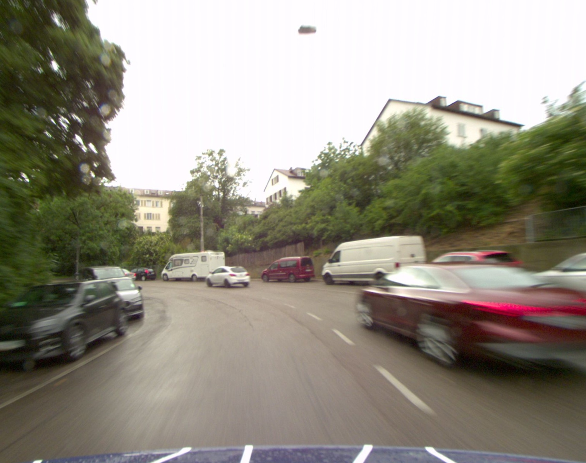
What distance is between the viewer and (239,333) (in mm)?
8635

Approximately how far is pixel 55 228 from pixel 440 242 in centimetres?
3923

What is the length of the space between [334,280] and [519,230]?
30.8 ft

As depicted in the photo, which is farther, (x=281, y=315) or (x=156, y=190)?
(x=156, y=190)

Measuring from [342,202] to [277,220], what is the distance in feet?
28.0

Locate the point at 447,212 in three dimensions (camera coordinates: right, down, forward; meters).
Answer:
(8.83, -0.99, 22.24)

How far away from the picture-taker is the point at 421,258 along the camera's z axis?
18.3m

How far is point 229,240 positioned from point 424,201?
22793mm

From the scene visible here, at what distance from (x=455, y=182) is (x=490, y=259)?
10085 millimetres

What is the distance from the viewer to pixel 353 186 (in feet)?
104

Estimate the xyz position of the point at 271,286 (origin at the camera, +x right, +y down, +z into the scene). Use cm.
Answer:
(-164, 379, 2407)

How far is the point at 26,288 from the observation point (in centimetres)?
1183

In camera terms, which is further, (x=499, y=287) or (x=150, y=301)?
(x=150, y=301)

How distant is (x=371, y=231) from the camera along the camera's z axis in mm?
30054

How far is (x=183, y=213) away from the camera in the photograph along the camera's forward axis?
205 ft

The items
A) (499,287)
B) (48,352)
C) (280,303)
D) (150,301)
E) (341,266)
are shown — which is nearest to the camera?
(499,287)

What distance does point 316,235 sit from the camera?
30.2m

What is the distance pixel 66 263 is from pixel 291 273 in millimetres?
37488

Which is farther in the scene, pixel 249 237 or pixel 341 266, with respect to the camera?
pixel 249 237

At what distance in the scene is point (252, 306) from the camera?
555 inches

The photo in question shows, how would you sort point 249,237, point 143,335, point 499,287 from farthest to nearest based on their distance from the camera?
1. point 249,237
2. point 143,335
3. point 499,287

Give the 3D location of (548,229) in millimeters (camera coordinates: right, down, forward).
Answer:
(10985, 42, 17101)

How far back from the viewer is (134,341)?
8.08m
